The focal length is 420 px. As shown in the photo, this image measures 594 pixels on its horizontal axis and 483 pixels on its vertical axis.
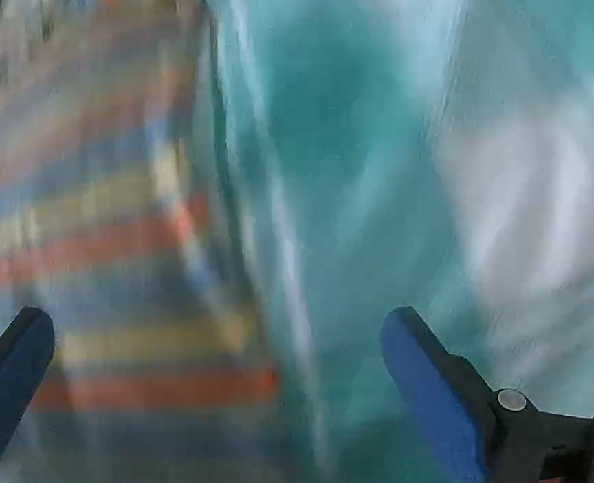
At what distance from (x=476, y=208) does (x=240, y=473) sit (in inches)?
5.83

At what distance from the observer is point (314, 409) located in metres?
0.164

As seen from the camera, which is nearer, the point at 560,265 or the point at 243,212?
the point at 560,265

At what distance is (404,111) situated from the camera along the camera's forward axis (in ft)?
0.582

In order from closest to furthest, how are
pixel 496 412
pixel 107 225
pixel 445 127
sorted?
pixel 496 412 < pixel 445 127 < pixel 107 225

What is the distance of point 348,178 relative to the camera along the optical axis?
0.581ft

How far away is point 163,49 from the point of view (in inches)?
9.26

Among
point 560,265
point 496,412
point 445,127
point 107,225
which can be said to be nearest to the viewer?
point 496,412

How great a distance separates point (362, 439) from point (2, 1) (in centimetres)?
55.7

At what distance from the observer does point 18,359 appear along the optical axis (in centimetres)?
7.9

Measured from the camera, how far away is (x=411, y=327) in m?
0.104

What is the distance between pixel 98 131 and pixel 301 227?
0.140 metres

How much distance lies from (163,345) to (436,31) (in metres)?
0.196

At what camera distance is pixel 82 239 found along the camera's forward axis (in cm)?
20.6

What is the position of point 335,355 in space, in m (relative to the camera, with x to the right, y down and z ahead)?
(0.016, 0.045, 0.164)

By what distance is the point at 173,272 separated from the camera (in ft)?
0.611

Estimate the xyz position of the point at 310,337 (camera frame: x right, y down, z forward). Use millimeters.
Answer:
(6, 39, 167)

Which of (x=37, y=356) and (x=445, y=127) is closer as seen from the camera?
(x=37, y=356)

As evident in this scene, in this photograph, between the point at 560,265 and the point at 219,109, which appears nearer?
the point at 560,265

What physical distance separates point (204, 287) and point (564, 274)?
0.151m

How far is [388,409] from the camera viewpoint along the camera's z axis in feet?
0.511

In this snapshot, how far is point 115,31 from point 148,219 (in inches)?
6.24

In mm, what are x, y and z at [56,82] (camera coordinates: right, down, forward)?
(-171, -114, 252)
